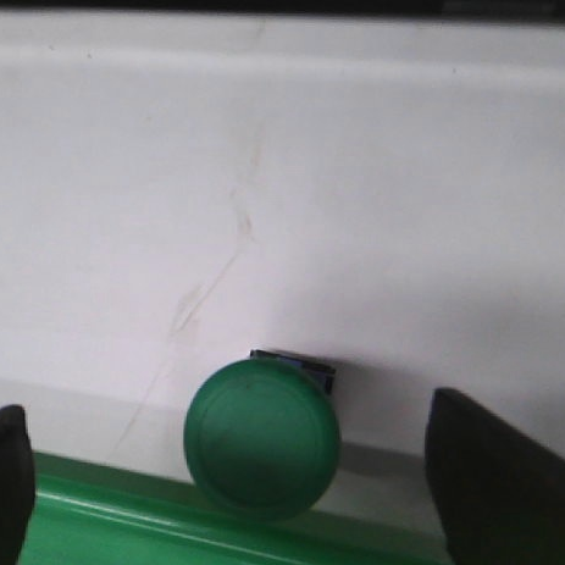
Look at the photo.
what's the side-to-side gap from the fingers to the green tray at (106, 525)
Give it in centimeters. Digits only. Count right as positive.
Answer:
-4.2
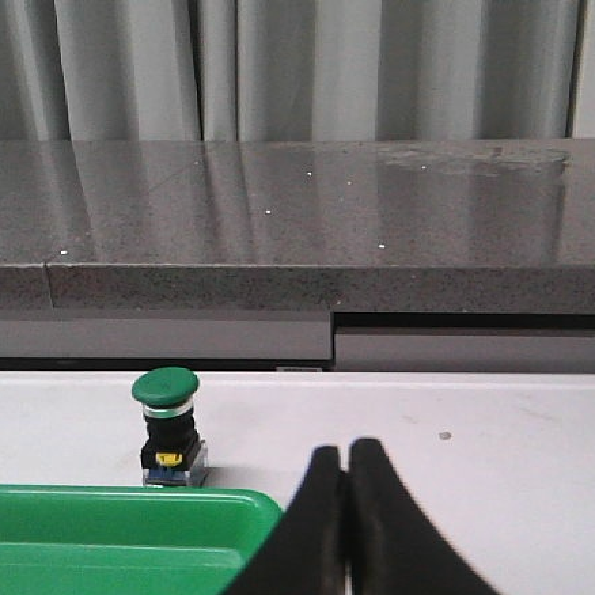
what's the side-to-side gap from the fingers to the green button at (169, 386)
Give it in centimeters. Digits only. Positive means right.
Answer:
-10.5
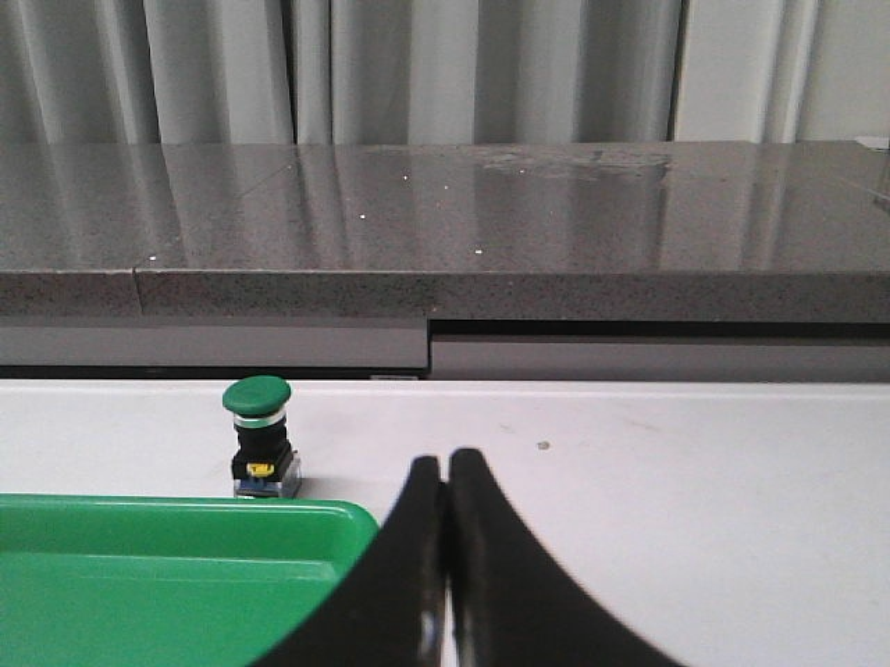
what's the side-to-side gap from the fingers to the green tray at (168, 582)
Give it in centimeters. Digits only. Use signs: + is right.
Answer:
-14.6
